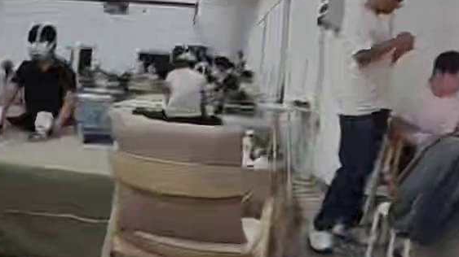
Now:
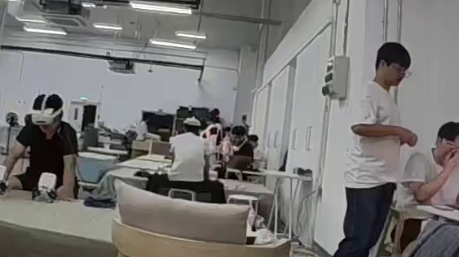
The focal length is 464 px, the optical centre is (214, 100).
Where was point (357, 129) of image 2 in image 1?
[353, 57]
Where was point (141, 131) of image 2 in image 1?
[137, 71]
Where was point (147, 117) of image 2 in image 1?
[143, 57]
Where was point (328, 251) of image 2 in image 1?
[325, 181]
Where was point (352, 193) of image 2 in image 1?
[347, 120]
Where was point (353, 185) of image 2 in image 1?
[348, 112]
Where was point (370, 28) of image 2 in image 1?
out of view
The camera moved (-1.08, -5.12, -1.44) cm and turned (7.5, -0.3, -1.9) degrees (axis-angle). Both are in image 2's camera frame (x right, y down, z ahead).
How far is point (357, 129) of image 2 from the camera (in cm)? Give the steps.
In image 1: (353, 57)
Lens distortion: small
Without the rotation = (353, 57) rotated by (-7.5, 0.3, 1.9) degrees = (356, 123)
Parallax in y = 123 - 129 = -6 px, too small to triangulate
Depth ≈ 267.9 cm
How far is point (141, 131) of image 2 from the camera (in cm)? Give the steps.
In image 1: (137, 71)
Lens distortion: small
Without the rotation = (137, 71) rotated by (-7.5, 0.3, 1.9) degrees = (139, 129)
Parallax in x = 139 - 141 = -2 px, too small to triangulate
Depth ≈ 809.5 cm
